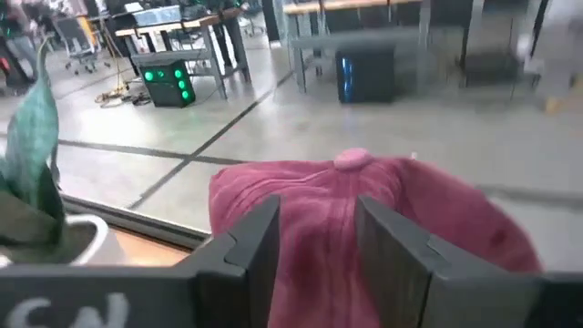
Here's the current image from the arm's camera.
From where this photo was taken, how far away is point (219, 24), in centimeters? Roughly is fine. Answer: 331 centimeters
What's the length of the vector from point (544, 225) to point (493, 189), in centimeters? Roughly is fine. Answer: 28 centimeters
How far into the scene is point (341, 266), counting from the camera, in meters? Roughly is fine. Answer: 0.11 meters
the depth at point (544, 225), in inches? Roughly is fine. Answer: 52 inches
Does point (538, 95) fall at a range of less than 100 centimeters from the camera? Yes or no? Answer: no
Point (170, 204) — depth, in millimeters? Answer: 1881 millimeters
